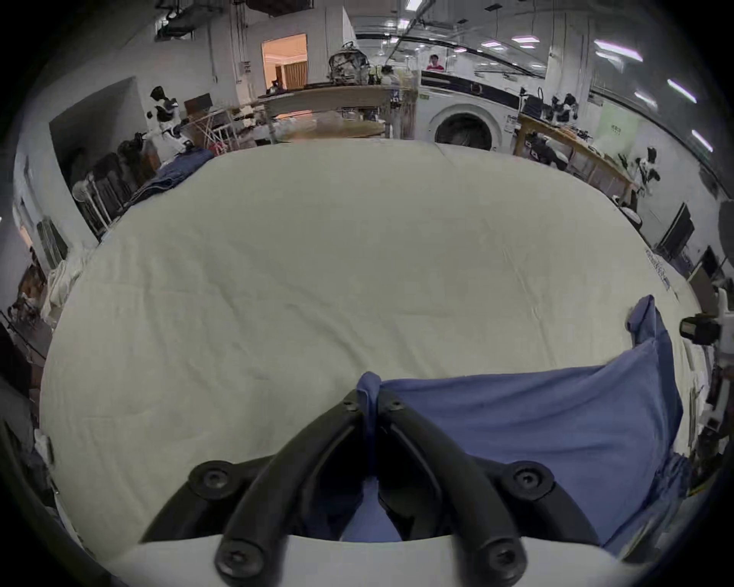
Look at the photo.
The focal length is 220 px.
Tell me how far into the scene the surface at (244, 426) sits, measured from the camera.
Roughly 0.133 meters from the viewpoint.

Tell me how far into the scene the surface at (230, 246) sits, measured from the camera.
Roughly 0.248 meters from the viewpoint.

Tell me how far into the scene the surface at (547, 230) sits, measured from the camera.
Roughly 0.295 meters from the viewpoint.

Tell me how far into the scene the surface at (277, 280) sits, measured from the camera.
Roughly 0.217 meters from the viewpoint.

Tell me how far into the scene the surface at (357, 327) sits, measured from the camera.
Roughly 0.189 meters from the viewpoint.

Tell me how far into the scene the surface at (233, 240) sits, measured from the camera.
Roughly 0.256 meters from the viewpoint.

